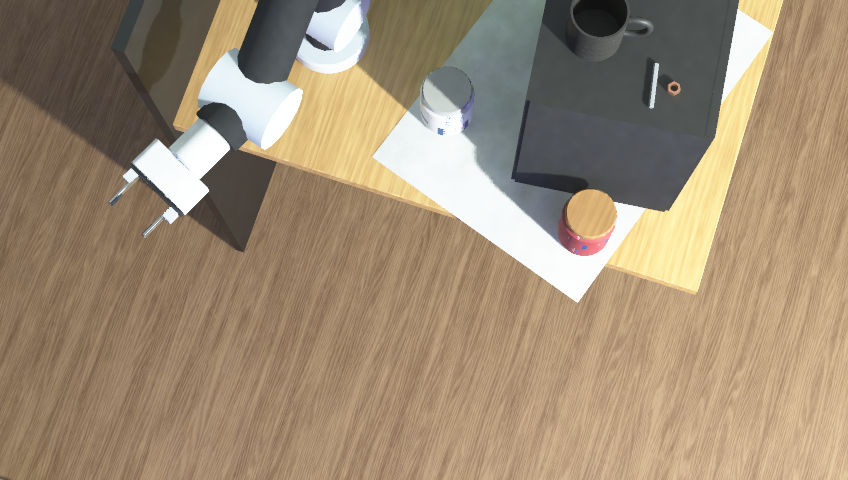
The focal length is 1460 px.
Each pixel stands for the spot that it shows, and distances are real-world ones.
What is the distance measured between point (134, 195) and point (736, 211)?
4.506 ft

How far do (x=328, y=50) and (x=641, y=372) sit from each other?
1.220 meters

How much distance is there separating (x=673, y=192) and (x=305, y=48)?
2.114 ft

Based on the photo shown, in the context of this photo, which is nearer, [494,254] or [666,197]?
[666,197]

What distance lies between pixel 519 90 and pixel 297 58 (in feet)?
1.218

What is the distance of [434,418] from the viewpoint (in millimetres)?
3229

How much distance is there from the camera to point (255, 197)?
325.2 cm

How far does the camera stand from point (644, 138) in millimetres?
2031

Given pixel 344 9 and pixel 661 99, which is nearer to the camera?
pixel 661 99

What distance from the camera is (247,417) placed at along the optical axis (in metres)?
3.233

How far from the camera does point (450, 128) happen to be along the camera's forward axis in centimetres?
235.9

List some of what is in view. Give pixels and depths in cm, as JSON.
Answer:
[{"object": "jar", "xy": [446, 101], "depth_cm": 229.9}]

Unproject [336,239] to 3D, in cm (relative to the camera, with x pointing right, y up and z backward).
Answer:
(-19.9, 0.1, -332.2)

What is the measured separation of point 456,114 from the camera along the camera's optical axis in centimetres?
230.6

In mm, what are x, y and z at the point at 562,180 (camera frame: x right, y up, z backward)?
(219, 94, -2317)

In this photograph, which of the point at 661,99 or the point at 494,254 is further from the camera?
the point at 494,254

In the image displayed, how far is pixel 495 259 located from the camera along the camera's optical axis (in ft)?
10.852

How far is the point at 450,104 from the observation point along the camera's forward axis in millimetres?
2298
